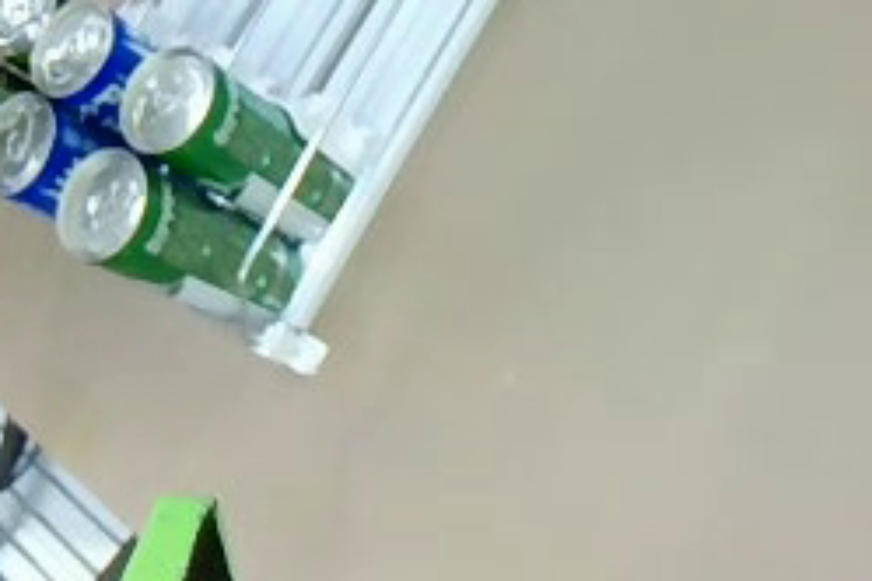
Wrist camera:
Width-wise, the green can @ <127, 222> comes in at 4 centimeters.
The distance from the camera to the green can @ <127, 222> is 53 centimeters.
